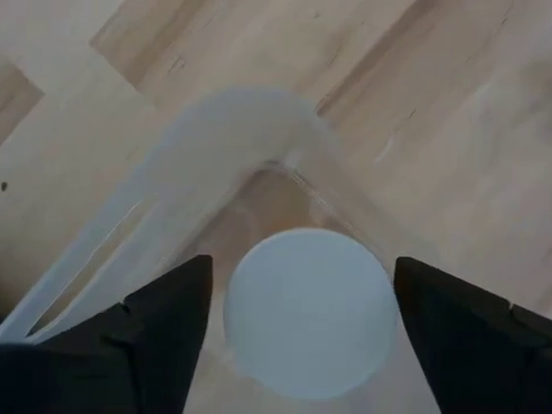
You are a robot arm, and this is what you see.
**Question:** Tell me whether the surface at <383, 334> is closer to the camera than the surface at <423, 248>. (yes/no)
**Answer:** Yes

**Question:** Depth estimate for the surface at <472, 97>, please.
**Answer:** 164 millimeters

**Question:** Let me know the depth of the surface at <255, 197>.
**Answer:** 166 millimeters

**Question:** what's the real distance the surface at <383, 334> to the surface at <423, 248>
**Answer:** 82 millimeters

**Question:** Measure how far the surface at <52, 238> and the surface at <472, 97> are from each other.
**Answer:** 198 millimeters

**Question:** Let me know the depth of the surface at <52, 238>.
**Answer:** 167 millimeters

